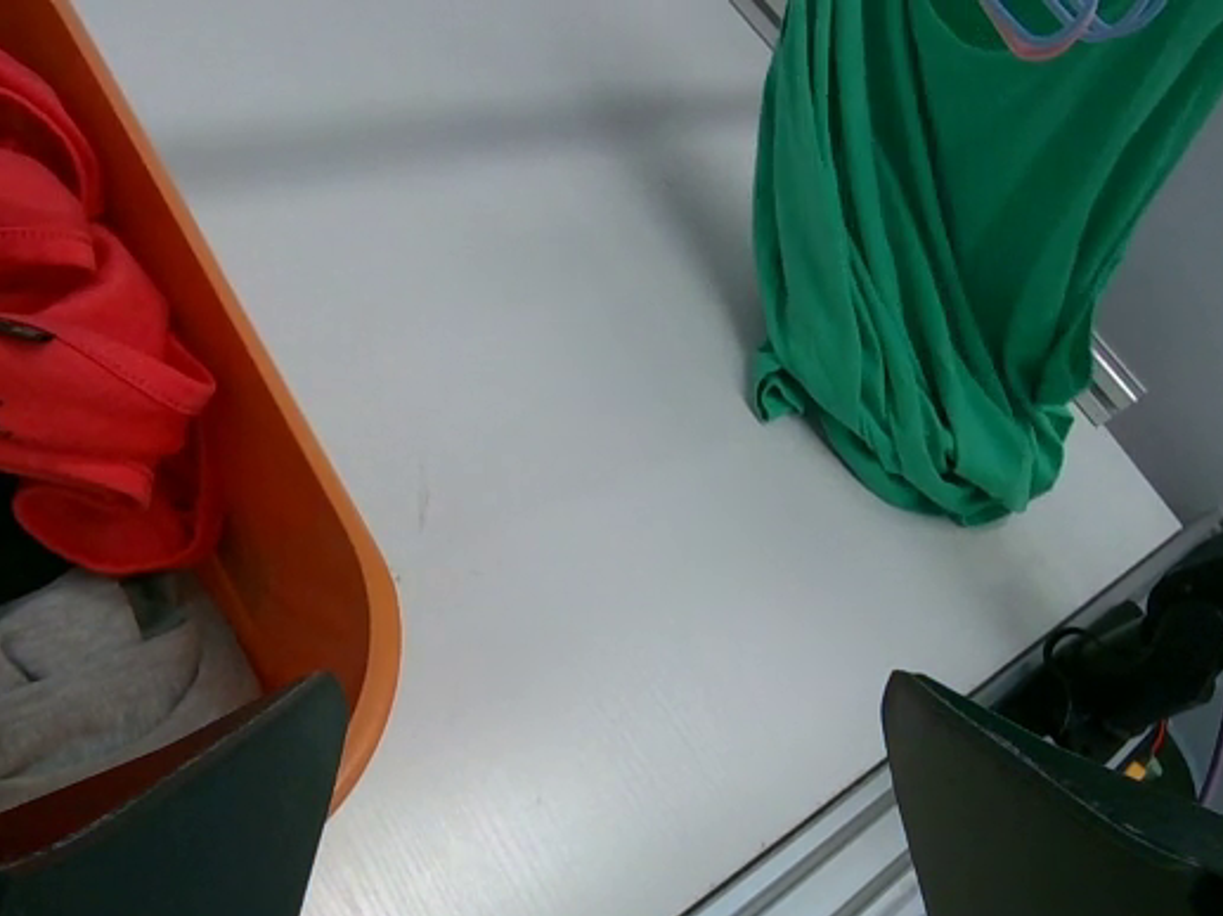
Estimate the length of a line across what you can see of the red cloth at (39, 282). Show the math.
True size ≈ 14.0 cm
Edge pixels: (39, 79), (39, 538)
Apparent size = 538 - 79 = 459 px
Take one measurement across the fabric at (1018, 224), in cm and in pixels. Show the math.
True size ≈ 26.6 cm
Edge pixels: (1015, 510), (1021, 63)
Apparent size = √((1021 - 1015)² + (510 - 63)²) = 447 px
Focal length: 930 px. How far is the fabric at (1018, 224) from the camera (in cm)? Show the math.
Depth = focal length · true size / apparent size = 930 · 26.6 / 447 = 55.3 cm
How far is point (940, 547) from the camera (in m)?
0.623
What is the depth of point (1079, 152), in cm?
49.4
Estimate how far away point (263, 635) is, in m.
0.333
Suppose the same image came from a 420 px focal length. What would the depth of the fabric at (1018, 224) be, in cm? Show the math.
Depth = focal length · true size / apparent size = 420 · 26.6 / 447 = 25.0 cm
